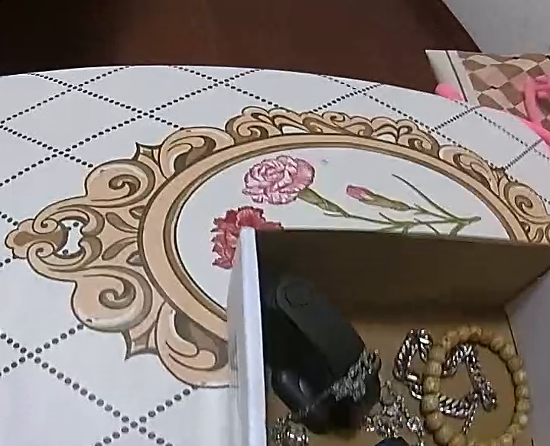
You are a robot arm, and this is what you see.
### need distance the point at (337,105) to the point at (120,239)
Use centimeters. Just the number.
19.1

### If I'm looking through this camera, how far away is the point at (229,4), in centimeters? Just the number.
127.3

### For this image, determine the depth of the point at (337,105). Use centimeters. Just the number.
34.5

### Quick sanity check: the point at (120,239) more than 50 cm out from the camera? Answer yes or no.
no

